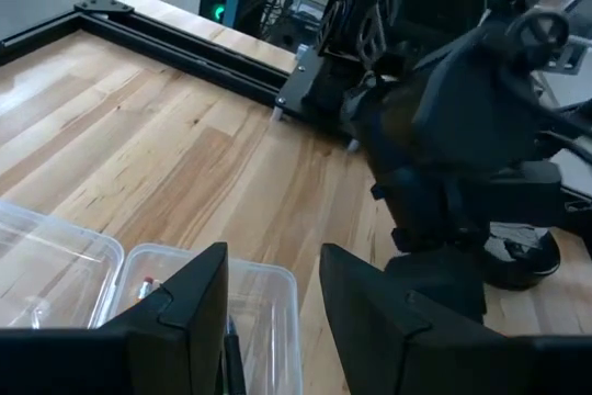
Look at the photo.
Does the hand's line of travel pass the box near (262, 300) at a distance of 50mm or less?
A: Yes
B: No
B
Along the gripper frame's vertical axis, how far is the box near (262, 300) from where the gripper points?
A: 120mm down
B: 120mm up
A
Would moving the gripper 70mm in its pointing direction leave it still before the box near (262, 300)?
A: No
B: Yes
B
